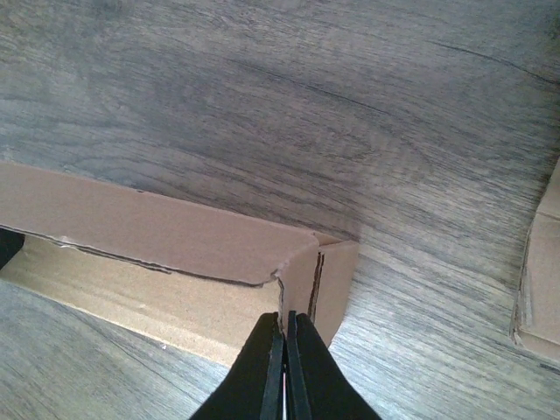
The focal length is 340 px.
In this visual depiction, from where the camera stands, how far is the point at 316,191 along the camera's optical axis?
0.688ft

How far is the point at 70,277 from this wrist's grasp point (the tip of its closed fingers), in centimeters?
10.0

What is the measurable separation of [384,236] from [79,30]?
288mm

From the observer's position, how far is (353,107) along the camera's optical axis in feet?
0.667

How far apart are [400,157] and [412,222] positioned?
1.49 inches

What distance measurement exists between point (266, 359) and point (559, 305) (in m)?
0.148

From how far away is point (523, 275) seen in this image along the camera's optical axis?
15.5 cm

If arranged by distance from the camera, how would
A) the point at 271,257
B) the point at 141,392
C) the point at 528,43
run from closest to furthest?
1. the point at 271,257
2. the point at 528,43
3. the point at 141,392

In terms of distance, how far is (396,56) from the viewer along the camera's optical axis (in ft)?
0.641

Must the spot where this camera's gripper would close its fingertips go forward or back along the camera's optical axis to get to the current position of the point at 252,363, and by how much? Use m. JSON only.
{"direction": "back", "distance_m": 0.030}

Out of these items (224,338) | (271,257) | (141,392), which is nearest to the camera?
(271,257)

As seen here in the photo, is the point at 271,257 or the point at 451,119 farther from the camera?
the point at 451,119

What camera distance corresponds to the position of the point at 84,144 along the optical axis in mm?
272

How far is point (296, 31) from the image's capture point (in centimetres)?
21.6

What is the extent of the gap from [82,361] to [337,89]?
0.280 meters

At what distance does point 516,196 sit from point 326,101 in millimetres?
116

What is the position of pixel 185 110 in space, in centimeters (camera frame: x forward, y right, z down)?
(24.2, -6.6, -7.0)

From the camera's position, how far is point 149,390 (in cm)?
24.9

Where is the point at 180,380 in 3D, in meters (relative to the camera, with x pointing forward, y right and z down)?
(0.240, -0.069, 0.120)

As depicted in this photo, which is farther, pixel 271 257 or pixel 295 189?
pixel 295 189

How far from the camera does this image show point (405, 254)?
19.2 centimetres

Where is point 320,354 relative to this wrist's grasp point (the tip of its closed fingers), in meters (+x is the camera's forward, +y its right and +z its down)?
(-0.027, 0.007, -0.005)

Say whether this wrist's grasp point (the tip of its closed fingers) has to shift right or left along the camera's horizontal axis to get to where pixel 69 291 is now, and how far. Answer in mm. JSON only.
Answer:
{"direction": "left", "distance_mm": 89}

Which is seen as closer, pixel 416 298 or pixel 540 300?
pixel 540 300

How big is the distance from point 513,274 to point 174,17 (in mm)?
272

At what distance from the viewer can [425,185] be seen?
18.9cm

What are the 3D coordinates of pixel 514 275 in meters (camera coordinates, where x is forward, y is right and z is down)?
(0.175, 0.122, 0.034)
